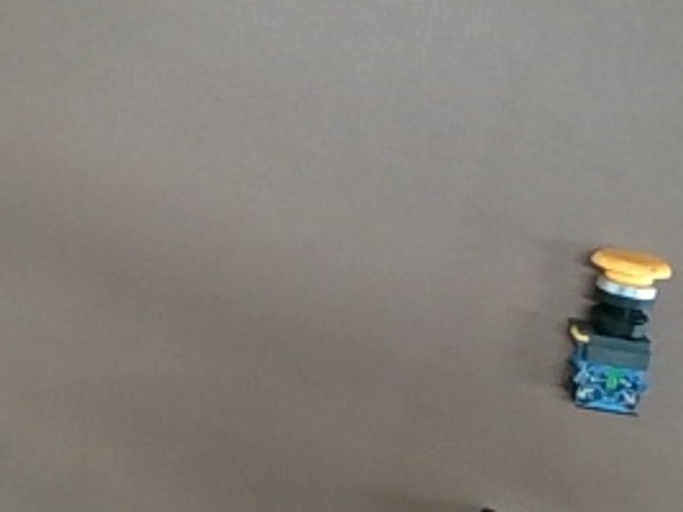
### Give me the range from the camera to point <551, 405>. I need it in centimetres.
~54.4 centimetres

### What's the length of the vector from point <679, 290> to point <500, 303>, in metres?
~0.093 metres

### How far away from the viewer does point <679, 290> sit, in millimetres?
~534 millimetres

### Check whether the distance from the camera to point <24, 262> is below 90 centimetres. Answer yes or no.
Yes

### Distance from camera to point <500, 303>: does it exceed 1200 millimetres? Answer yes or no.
No

